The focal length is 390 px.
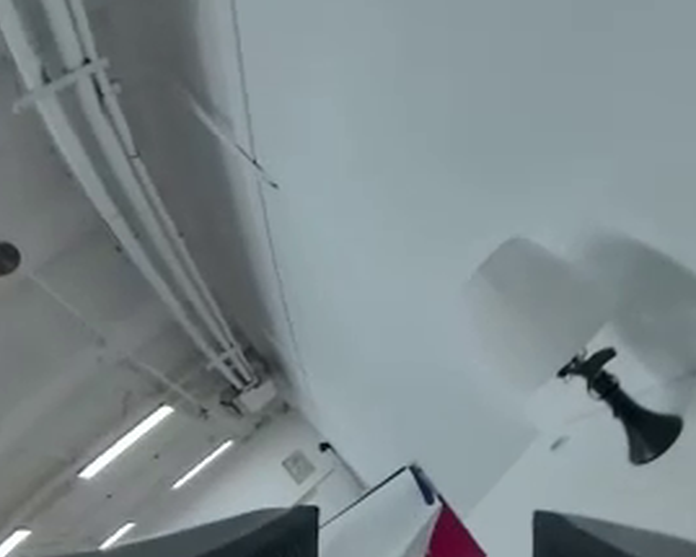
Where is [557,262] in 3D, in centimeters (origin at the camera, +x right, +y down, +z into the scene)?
(27.8, -2.6, 47.8)

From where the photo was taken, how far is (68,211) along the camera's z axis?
8.963 feet

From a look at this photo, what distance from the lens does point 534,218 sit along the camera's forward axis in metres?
0.633

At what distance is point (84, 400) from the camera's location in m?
3.860

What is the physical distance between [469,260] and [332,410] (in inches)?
122.75

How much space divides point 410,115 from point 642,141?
0.446m

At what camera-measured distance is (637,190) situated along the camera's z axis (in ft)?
1.461

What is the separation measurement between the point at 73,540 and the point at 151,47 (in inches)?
248.14

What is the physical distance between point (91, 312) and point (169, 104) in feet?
7.308

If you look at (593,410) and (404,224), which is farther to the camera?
(404,224)

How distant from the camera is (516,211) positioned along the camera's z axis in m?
0.658

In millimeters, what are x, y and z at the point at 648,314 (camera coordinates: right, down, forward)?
(484, 49, 523)

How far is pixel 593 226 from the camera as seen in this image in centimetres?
53.6

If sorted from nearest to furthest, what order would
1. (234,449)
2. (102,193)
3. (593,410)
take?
(593,410)
(102,193)
(234,449)

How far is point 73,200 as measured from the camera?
271.9 centimetres

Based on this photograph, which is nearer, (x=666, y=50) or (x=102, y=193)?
(x=666, y=50)

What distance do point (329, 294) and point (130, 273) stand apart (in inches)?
100.37

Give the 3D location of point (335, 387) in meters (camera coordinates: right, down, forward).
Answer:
(-0.111, 0.826, 2.937)

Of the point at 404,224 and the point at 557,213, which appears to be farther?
the point at 404,224

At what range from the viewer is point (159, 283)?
8.245ft

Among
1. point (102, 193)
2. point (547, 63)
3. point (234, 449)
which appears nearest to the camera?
point (547, 63)

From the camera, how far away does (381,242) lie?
3.731 feet

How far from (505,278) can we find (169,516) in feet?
22.350
